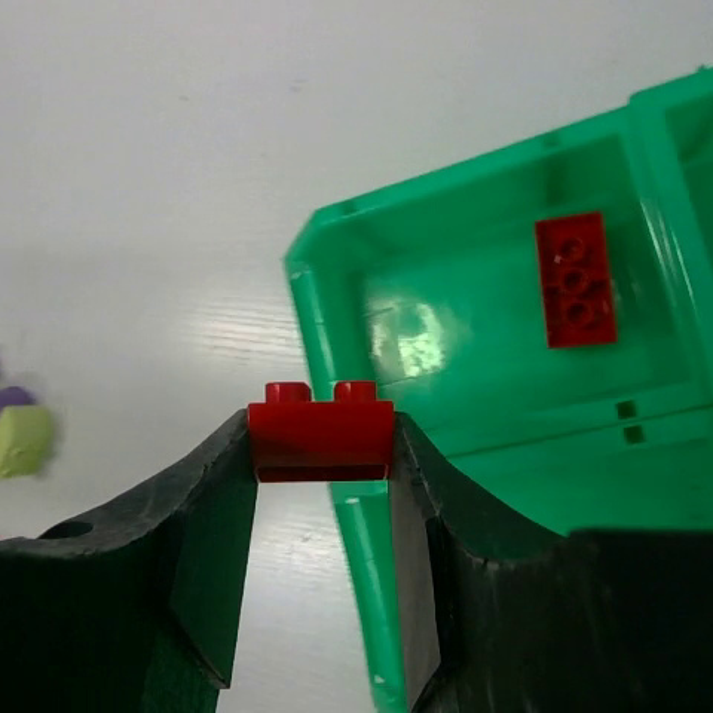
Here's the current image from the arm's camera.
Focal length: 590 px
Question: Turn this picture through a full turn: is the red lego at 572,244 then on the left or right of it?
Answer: Right.

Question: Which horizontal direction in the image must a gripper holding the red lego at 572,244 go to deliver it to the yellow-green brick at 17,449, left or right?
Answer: Left.

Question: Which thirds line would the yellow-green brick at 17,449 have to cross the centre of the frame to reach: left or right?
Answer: Right.

